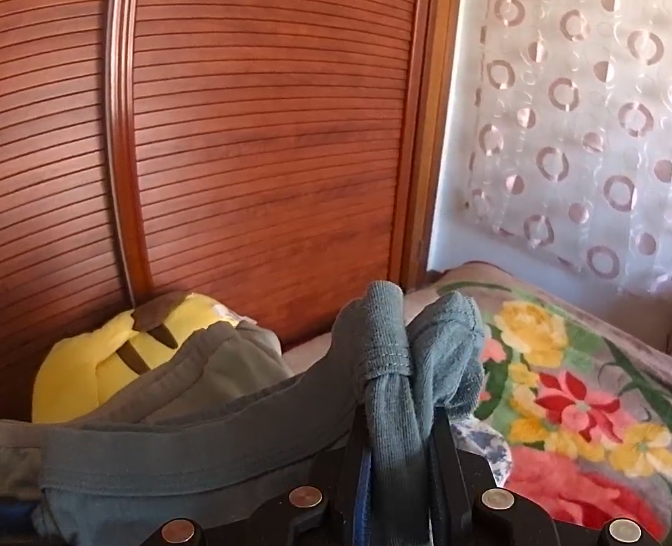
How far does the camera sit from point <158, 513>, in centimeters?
13.1 centimeters

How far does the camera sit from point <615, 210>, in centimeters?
141.6 centimeters

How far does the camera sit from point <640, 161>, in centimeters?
127.5 centimeters

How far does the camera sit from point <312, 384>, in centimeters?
14.0 centimeters

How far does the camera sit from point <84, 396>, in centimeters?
47.9 centimeters

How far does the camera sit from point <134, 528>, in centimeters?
12.8 centimeters

